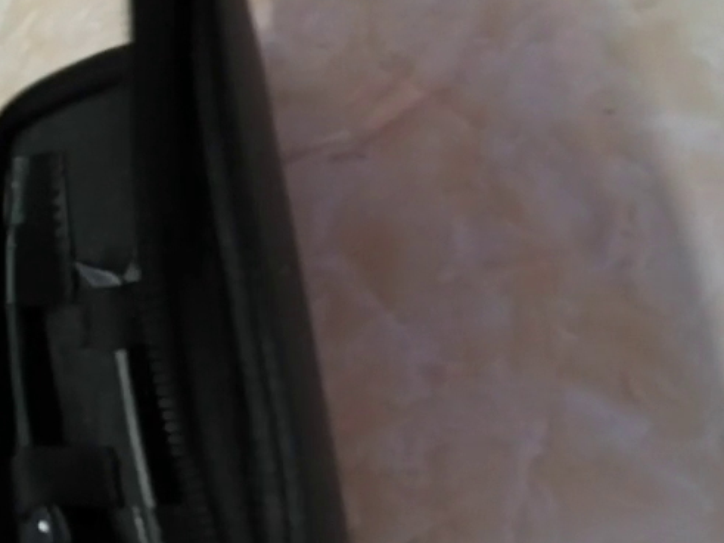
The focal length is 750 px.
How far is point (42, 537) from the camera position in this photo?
7.99 inches

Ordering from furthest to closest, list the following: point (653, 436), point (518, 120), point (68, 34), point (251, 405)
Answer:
point (68, 34)
point (518, 120)
point (653, 436)
point (251, 405)

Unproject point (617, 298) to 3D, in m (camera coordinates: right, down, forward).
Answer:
(0.067, 0.007, 0.191)

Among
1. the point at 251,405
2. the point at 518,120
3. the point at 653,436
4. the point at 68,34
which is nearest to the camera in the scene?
the point at 251,405

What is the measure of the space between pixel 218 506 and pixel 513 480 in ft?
0.378

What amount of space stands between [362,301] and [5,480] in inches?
4.84

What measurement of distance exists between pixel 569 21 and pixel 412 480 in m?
0.140

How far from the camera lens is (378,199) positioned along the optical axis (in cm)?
21.7

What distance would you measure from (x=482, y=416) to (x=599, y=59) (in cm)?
10.8

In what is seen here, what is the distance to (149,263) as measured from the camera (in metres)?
0.097

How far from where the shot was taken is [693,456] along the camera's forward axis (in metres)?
0.176

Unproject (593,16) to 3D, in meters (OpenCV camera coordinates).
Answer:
(0.070, -0.076, 0.213)

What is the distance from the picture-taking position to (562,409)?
18.8 cm

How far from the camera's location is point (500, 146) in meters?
0.211

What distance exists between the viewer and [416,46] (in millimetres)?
227

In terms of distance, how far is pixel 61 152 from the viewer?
24.0 cm

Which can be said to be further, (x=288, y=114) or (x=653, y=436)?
(x=288, y=114)

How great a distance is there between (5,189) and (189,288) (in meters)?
0.181

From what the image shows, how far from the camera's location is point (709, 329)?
182mm

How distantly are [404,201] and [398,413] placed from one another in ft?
0.197

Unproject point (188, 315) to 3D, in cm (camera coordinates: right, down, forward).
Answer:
(-2.2, 0.6, 9.4)

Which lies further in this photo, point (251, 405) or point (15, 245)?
point (15, 245)

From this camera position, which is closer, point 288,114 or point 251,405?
point 251,405
